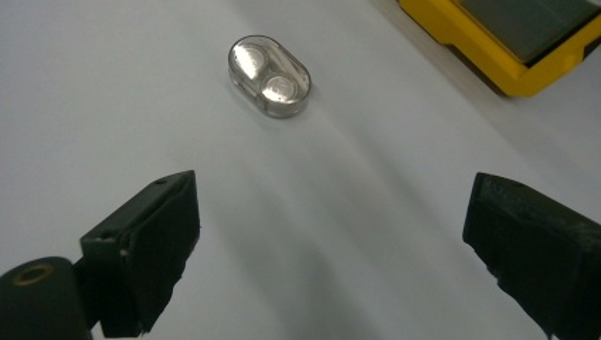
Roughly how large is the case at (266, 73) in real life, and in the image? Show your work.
True size ≈ 6.5 cm
Edge pixels: (233, 43), (302, 107)
Size in the image = √((302 - 233)² + (107 - 43)²) = 94 px
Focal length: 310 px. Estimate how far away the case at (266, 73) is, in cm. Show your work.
Depth = focal length × true size / size in the image = 310 × 6.5 / 94 = 21.4 cm
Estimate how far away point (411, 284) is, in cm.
19.2
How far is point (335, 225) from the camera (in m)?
0.198
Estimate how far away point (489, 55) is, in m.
0.228
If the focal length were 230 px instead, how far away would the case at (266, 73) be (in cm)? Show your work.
Depth = focal length × true size / size in the image = 230 × 6.5 / 94 = 15.9 cm
